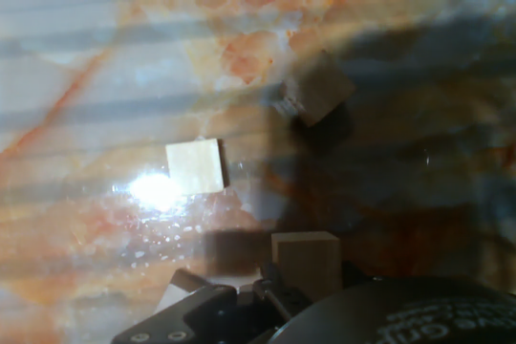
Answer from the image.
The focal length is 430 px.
What's the camera depth reading for the block at (194, 157), in cm? Roughly is fine.
Approx. 24 cm
Teleop here, how wide is the block at (194, 157) so I can set the jaws, in cm? Roughly is fine.
Approx. 3 cm
